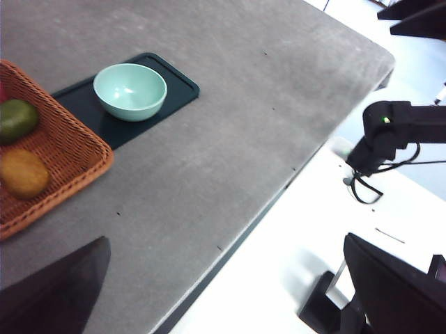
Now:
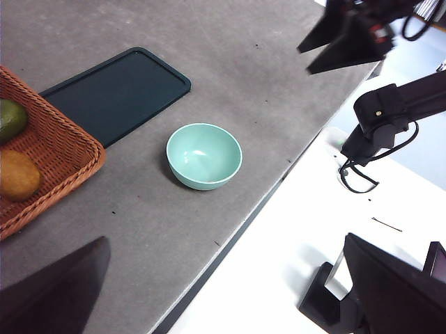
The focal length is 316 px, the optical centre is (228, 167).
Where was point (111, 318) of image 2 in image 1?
[111, 318]
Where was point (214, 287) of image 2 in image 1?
[215, 292]
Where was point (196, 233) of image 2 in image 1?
[199, 237]
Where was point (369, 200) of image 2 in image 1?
[373, 210]
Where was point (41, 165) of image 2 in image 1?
[49, 164]
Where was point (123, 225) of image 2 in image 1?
[127, 227]
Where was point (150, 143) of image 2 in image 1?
[157, 147]
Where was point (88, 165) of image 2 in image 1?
[96, 166]
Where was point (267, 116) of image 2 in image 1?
[273, 124]
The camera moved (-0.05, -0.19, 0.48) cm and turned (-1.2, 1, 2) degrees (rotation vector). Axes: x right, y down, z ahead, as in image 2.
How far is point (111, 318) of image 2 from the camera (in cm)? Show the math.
Same point in image 1: (111, 318)
Lens distortion: small
With the camera's turn undone = (111, 318) rotated by (1.2, -1, -2) degrees = (111, 315)
Parallax in y = 315 - 318 = -3 px, too small to triangulate
Depth by eye ~ 38.6 cm
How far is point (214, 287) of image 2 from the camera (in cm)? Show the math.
Same point in image 1: (215, 292)
Lens distortion: small
With the camera's turn undone = (215, 292) rotated by (1.2, -1, -2) degrees = (214, 285)
Parallax in y = 285 - 287 = -2 px, too small to triangulate
Depth by eye ~ 43.1 cm
